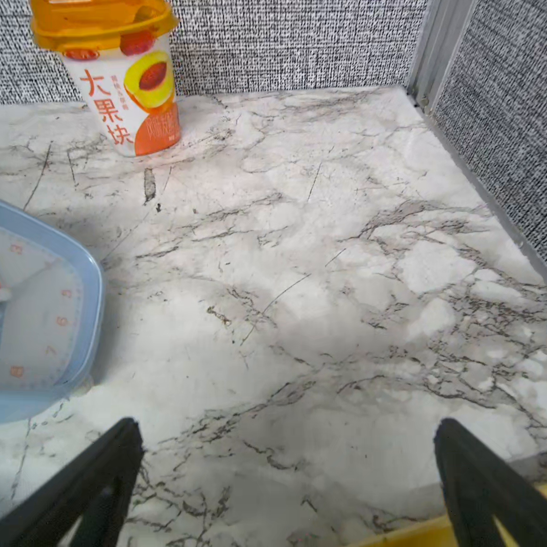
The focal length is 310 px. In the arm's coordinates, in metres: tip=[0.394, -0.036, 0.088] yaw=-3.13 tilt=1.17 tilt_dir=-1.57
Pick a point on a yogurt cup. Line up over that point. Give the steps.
Yogurt cup: at (110, 37)
Going straight down, the gripper lands at: (289, 479)
Offset right in the image ≈ -0.126 m
Offset up in the image ≈ 0.223 m
Image right, in the arm's axes = (cos(yaw), sin(yaw)) = (cos(-3.13), sin(-3.13)) = (-1.000, -0.012)
Image up, in the arm's axes = (-sin(yaw), cos(yaw)) = (0.012, -1.000)
Move = offset right × image right + offset up × image up = -0.126 × (-1.000, -0.012) + 0.223 × (0.012, -1.000) = (0.129, -0.221) m
Goal = tip + move = (0.394, -0.036) + (0.129, -0.221) = (0.523, -0.257) m
Length of the move = √(0.129² + (-0.221)²) = 0.256 m
Lined up before the move (within 0.02 m)? 0.256 ≥ 0.02, so no
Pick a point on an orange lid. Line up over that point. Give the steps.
Orange lid: at (70, 23)
Going straight down, the gripper lands at: (289, 479)
Offset right in the image ≈ -0.147 m
Offset up in the image ≈ 0.220 m
Image right, in the arm's axes = (cos(yaw), sin(yaw)) = (cos(-3.13), sin(-3.13)) = (-1.000, -0.012)
Image up, in the arm's axes = (-sin(yaw), cos(yaw)) = (0.012, -1.000)
Move = offset right × image right + offset up × image up = -0.147 × (-1.000, -0.012) + 0.220 × (0.012, -1.000) = (0.150, -0.218) m
Goal = tip + move = (0.394, -0.036) + (0.150, -0.218) = (0.544, -0.254) m
Length of the move = √(0.150² + (-0.218)²) = 0.265 m
Lined up before the move (within 0.02 m)? 0.265 ≥ 0.02, so no
